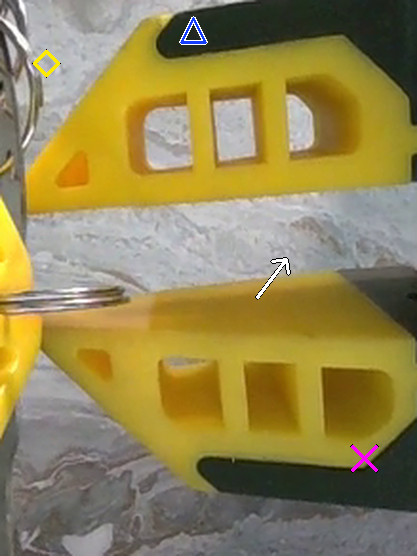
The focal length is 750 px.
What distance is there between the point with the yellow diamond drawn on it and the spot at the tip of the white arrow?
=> 5.2 inches.
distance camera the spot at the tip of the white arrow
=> 13.3 inches.
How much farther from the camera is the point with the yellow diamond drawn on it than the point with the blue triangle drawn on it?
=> 6.8 inches.
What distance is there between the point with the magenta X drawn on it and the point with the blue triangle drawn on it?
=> 2.5 inches.
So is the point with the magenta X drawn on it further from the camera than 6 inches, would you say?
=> No.
